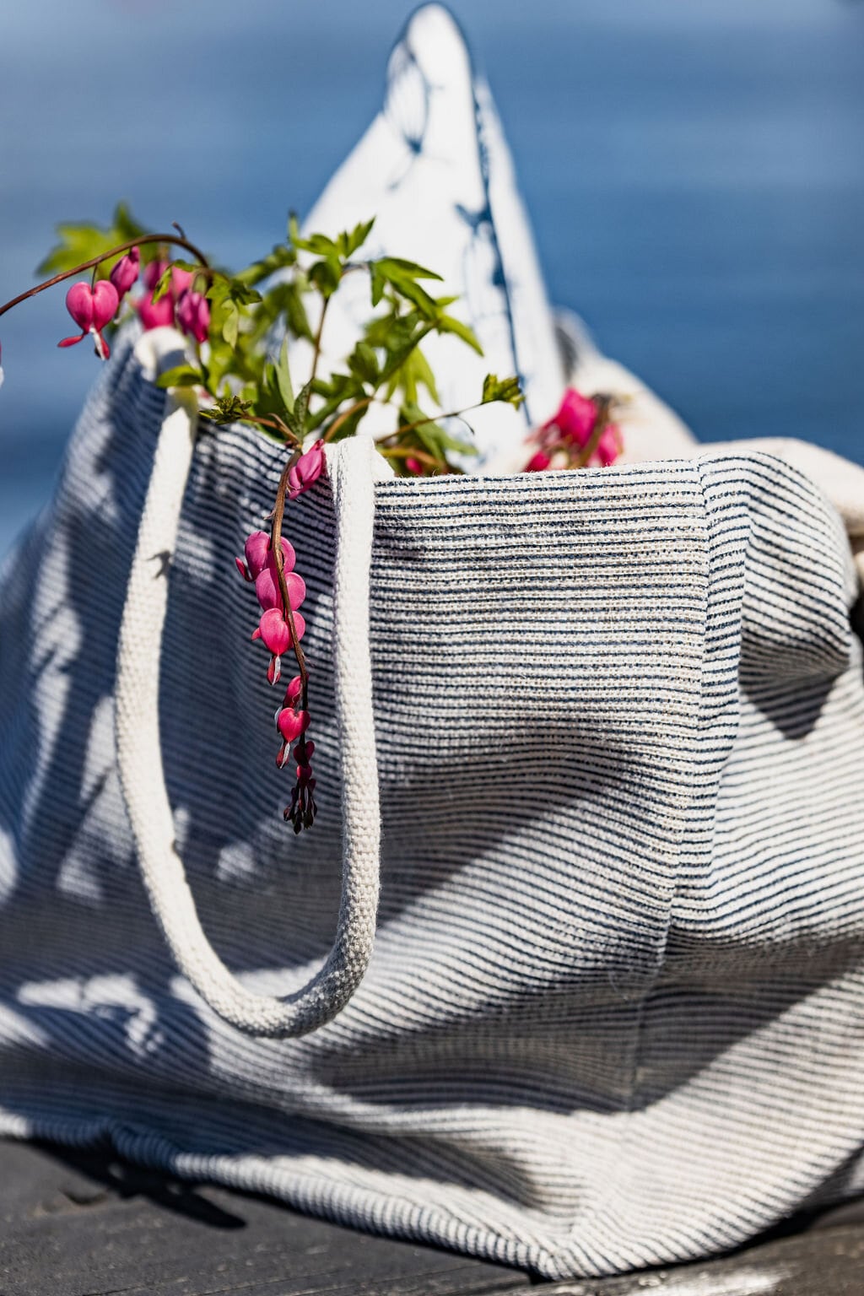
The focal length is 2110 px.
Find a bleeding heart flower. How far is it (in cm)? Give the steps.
Pixel: (92, 312)
Edge pixels: (99, 279), (99, 358)
Apparent span = 358 − 279 = 79 px
Real span ≈ 2.7 cm
Depth = focal length × real span ÷ apparent span = 2110 × 2.7 ÷ 79 = 72.1 cm
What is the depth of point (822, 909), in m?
0.737
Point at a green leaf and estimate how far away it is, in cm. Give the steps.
Pixel: (92, 243)
Edge pixels: (36, 270), (143, 226)
Apparent span = √((143 − 36)² + (270 − 226)²) = 116 px
Real span ≈ 5.0 cm
Depth = focal length × real span ÷ apparent span = 2110 × 5.0 ÷ 116 = 90.9 cm
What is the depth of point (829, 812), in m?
0.750
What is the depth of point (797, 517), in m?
0.726
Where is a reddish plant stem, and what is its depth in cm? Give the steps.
Pixel: (280, 577)
Edge pixels: (288, 461), (300, 709)
Apparent span = √((300 − 288)² + (709 − 461)²) = 248 px
Real span ≈ 8.0 cm
Depth = focal length × real span ÷ apparent span = 2110 × 8.0 ÷ 248 = 68.1 cm
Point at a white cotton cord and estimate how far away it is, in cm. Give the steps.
Pixel: (353, 739)
Edge pixels: (183, 407), (271, 1034)
Apparent span = √((271 − 183)² + (1034 − 407)²) = 633 px
Real span ≈ 21.4 cm
Depth = focal length × real span ÷ apparent span = 2110 × 21.4 ÷ 633 = 71.3 cm
